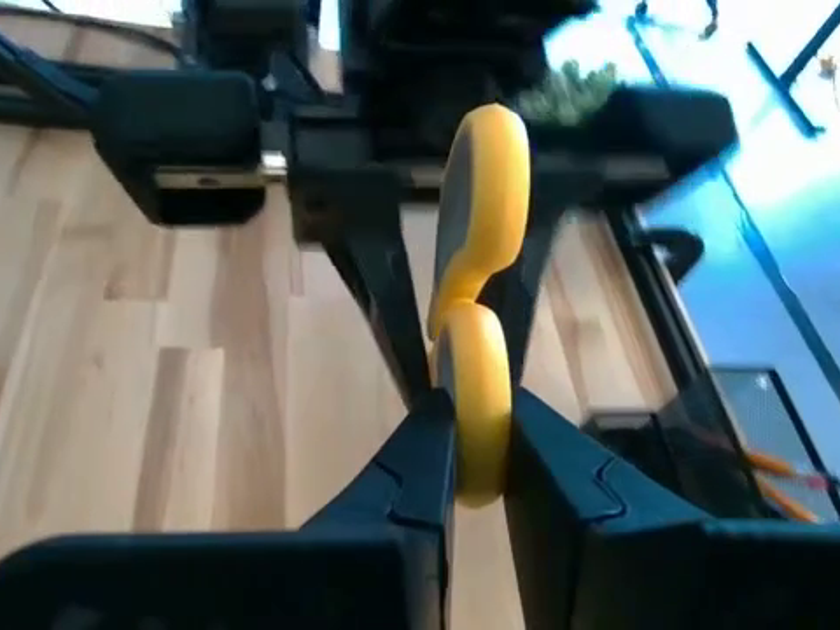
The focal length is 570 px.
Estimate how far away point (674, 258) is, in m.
0.546
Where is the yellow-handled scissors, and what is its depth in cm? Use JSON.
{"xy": [487, 177], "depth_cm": 10.1}
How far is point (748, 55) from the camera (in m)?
2.974
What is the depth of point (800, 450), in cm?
34.3
